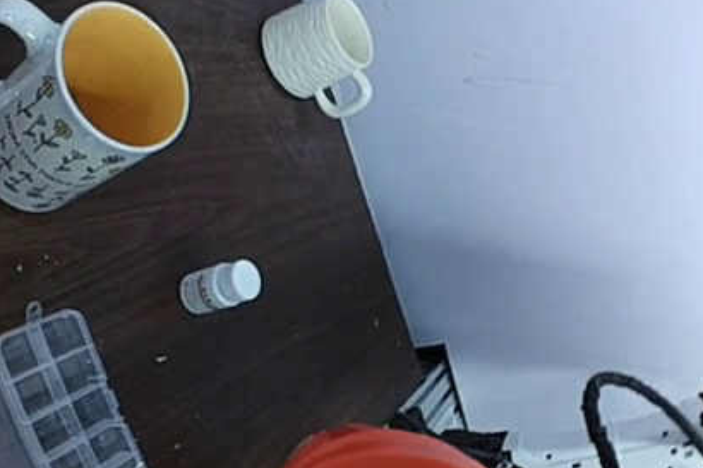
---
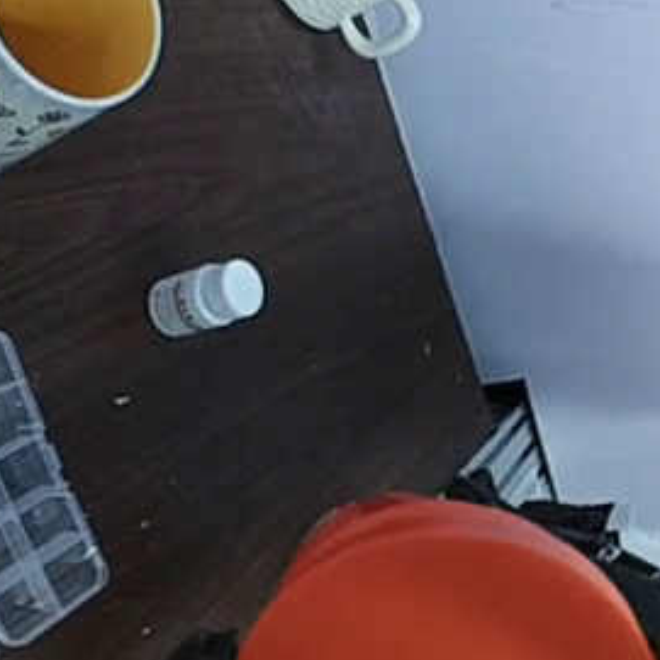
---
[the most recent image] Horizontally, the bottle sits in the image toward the left.
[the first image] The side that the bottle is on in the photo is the left.
